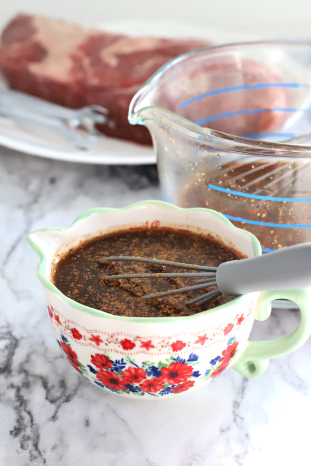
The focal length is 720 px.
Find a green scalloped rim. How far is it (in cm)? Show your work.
Location: (125, 318)
Endpoints: (38, 270), (260, 253)
Apparent size = √((260 − 38)² + (270 − 253)²) = 223 px
Physical size ≈ 10.5 cm
Depth = focal length × physical size / apparent size = 720 × 10.5 / 223 = 33.9 cm
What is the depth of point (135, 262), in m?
0.38
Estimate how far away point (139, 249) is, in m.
0.39
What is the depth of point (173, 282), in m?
0.36
